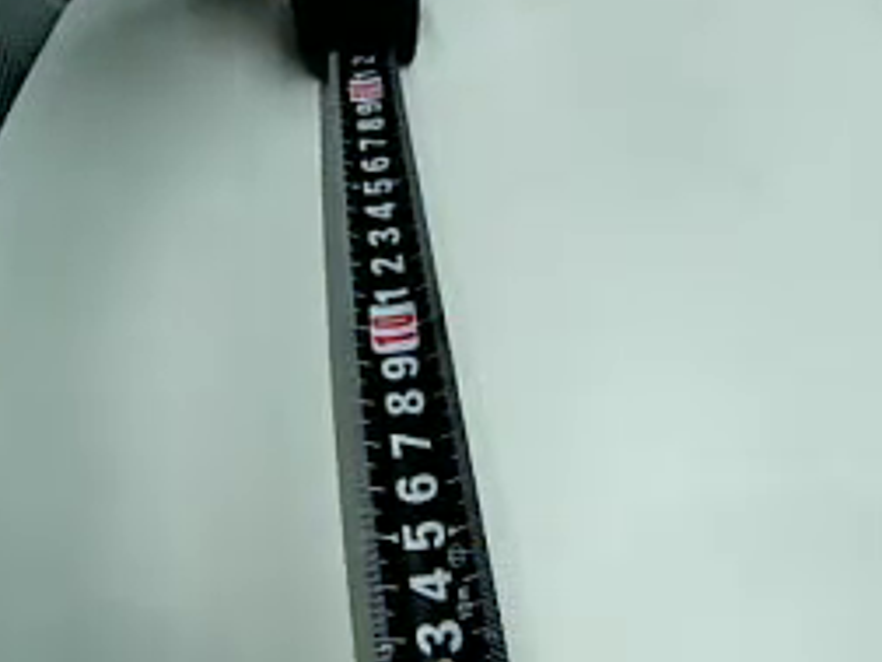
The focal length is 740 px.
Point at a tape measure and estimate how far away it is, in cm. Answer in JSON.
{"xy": [425, 579], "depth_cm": 13.8}
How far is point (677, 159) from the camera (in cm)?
20.6
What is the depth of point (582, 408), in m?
0.16
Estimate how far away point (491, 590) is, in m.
0.14
